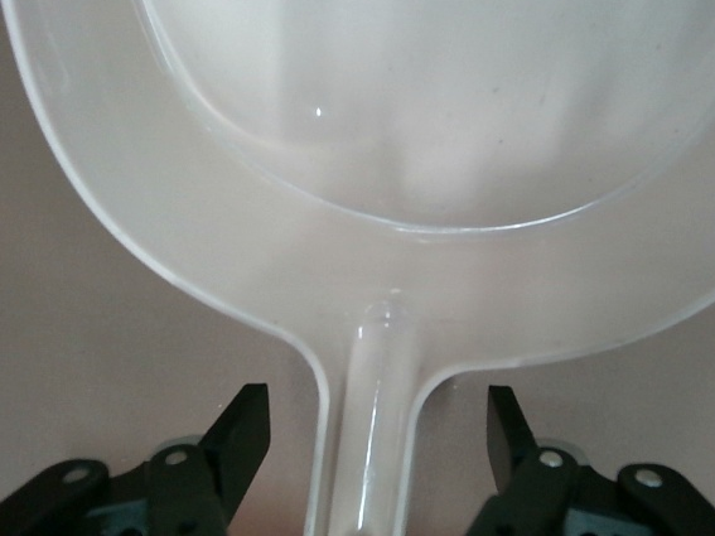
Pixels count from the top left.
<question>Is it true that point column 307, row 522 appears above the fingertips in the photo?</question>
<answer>no</answer>
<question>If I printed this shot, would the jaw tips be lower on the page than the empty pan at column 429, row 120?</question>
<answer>yes</answer>
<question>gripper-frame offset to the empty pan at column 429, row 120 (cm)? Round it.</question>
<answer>right: 2 centimeters, then up: 10 centimeters, then forward: 1 centimeter</answer>
